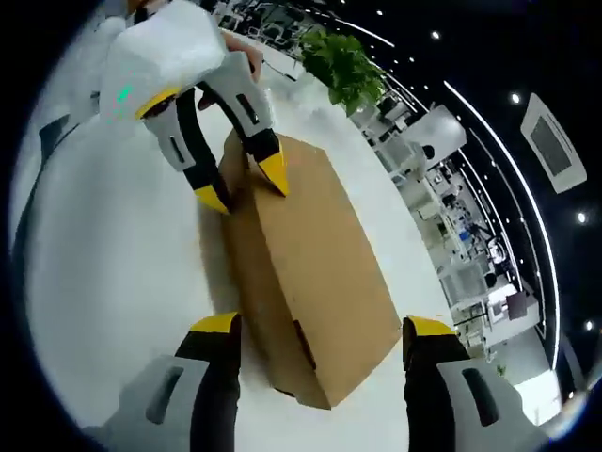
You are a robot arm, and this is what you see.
Q: The spot at pixel x=312, y=132 — depth? Give it in inches. Leave out the unit.
A: 22.2
Q: Under 30 in from the camera, the leafy green plant at pixel x=344, y=61? Write 1 for yes and 0 for no.
A: 1
Q: Which one is less deep in the scene, the spot at pixel x=368, y=363 or the spot at pixel x=377, y=212?
A: spot at pixel x=368, y=363
Q: Say which is more distant from the camera: the spot at pixel x=202, y=332 or the spot at pixel x=148, y=182.
A: spot at pixel x=148, y=182
Q: Depth reading at the spot at pixel x=157, y=191? Give it in inches. Leave out the unit.
A: 7.2
